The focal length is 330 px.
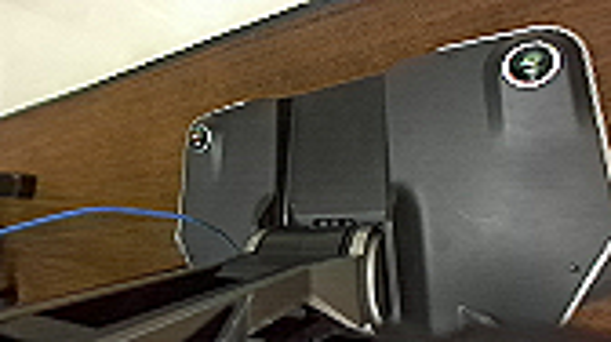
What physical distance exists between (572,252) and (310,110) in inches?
16.18

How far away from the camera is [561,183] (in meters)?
0.36

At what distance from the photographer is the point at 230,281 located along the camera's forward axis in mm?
305

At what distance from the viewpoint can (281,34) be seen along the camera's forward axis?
0.88 meters

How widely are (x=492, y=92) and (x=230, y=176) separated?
0.42 metres

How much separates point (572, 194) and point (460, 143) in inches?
4.95

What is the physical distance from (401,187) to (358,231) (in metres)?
0.09

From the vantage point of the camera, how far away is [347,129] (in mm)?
538

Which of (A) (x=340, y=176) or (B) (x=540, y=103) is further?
(A) (x=340, y=176)

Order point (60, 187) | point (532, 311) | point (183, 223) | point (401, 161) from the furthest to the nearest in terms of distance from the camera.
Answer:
point (60, 187)
point (183, 223)
point (401, 161)
point (532, 311)

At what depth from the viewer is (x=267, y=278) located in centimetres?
25.9

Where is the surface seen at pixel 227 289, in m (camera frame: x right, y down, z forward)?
(-0.055, 0.084, 0.232)

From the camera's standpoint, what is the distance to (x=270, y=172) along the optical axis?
0.55 m

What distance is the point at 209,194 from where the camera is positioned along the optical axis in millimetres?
617

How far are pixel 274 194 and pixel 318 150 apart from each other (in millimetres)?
103

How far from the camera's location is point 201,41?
3.172 feet

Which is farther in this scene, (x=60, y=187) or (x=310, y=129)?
(x=60, y=187)

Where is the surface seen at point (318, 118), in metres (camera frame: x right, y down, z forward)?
(0.023, -0.092, 0.574)

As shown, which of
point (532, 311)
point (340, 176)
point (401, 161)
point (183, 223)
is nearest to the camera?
point (532, 311)

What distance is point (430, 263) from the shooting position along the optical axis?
0.40 metres

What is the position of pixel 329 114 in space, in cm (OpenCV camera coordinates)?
(4.1, -9.6, 56.4)

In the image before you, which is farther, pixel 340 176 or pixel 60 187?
pixel 60 187

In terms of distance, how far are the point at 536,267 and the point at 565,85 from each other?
20.6 centimetres
